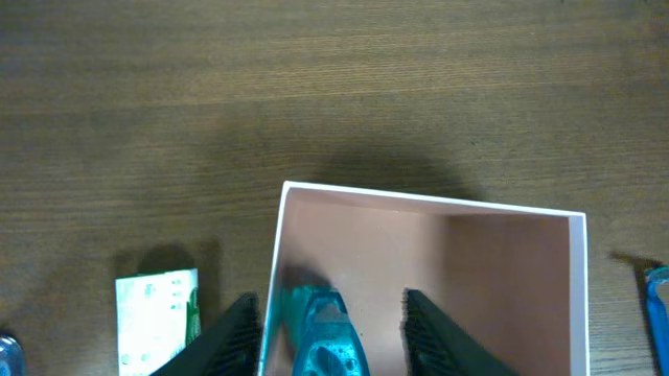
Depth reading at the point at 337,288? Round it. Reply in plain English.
Maybe 29 centimetres.

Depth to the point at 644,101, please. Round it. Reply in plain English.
That's 33 centimetres.

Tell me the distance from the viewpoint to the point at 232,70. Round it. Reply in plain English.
Looks like 31 centimetres.

